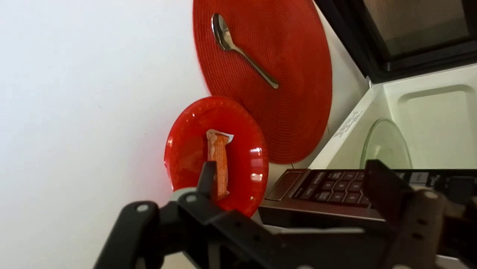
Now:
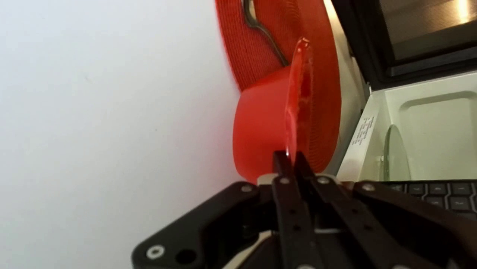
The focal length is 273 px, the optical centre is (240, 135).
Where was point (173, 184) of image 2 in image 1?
[158, 168]
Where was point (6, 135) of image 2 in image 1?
[57, 141]
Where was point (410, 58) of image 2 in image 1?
[406, 53]
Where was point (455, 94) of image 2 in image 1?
[451, 87]
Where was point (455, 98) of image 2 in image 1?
[452, 91]
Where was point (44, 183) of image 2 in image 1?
[77, 167]
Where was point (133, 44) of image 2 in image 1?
[130, 79]
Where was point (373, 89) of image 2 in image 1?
[373, 82]
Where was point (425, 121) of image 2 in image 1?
[424, 112]
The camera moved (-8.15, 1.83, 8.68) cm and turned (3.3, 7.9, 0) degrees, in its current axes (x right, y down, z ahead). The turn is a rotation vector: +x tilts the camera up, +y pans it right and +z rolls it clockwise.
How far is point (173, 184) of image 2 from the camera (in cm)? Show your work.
Same point in image 1: (158, 168)
Lens distortion: small
Without the rotation = (158, 168) rotated by (-3.3, -7.9, 0) degrees = (114, 186)
Shift in x = 114 - 173 = -59 px
Pixels from centre = 114 - 240 = -126 px
Depth = (focal length · move right - pixels from centre · move ahead) / shift = (273 · (-8.15) - (-126) · 8.68) / (-59) = (-2224.95 - (-1093.68)) / (-59) = -1131.27 / (-59) = 19.2 cm
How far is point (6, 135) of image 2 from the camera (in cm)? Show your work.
Same point in image 1: (57, 141)
Lens distortion: small
Without the rotation = (57, 141) rotated by (-3.3, -7.9, 0) degrees = (-4, 158)
Shift in y = 158 - 135 = 23 px
Pixels from centre = 158 - 135 = 23 px
Depth = (focal length · move down - pixels from centre · move ahead) / shift = (273 · 1.83 - 23 · 8.68) / 23 = (499.59 - 199.64) / 23 = 299.95 / 23 = 13.0 cm
